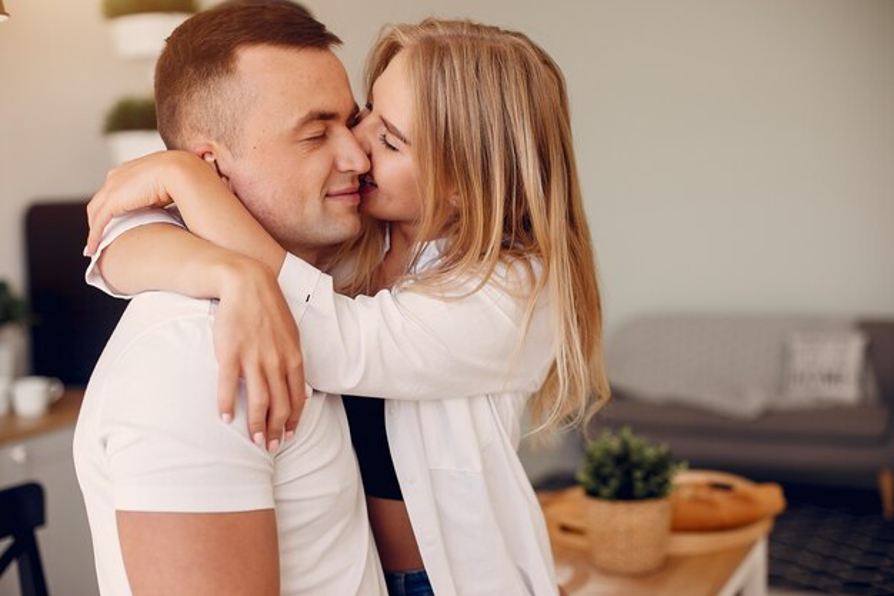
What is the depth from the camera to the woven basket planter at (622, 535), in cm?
227.1
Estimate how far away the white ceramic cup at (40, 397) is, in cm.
322.3
